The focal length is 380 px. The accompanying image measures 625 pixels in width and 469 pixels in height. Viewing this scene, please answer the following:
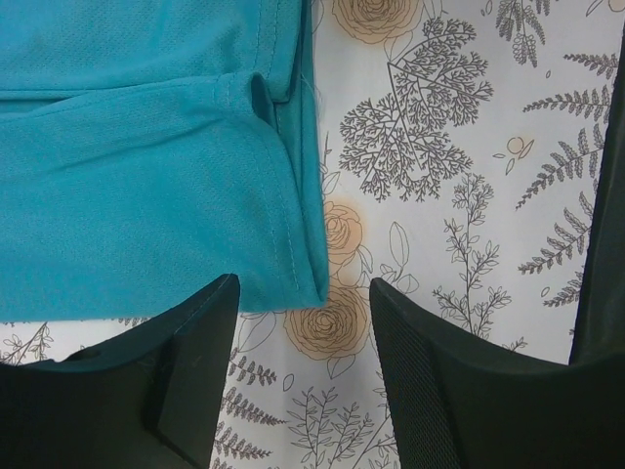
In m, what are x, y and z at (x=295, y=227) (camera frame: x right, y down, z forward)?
(-0.004, -0.005, 0.173)

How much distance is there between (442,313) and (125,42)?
0.190 meters

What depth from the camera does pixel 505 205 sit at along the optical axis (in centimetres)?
17.2

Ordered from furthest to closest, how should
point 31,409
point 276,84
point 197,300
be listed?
1. point 276,84
2. point 197,300
3. point 31,409

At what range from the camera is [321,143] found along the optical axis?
17.5cm

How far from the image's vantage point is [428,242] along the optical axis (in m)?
0.175

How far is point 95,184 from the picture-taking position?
17.6cm

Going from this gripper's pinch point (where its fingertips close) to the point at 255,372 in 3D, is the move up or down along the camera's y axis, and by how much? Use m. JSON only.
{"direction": "down", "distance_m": 0.047}

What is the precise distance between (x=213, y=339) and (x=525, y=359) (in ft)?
0.262

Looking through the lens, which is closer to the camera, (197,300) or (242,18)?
(197,300)

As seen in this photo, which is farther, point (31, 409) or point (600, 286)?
point (600, 286)

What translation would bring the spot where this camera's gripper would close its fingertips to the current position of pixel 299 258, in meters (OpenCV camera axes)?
(-0.001, -0.009, 0.024)

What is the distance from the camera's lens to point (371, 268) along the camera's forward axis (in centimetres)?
17.8

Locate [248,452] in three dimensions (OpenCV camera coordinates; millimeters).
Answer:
(-28, 106, 187)

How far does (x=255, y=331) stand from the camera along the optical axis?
0.183 metres

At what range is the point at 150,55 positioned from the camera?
6.70 inches

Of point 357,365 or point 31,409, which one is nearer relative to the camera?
point 31,409

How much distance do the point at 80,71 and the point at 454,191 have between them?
177 mm

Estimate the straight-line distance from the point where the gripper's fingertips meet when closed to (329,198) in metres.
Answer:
0.047

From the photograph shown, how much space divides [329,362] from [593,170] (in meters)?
0.148

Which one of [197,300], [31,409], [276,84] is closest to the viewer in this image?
[31,409]

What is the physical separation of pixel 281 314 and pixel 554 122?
15.0cm

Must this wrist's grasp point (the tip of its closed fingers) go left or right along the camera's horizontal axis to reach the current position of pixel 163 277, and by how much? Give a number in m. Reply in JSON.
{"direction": "left", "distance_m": 0.064}

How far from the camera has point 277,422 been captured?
7.30 inches

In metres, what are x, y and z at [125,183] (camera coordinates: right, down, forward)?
(-0.082, -0.025, 0.174)

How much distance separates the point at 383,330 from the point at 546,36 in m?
0.150

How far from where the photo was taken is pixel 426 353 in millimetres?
78
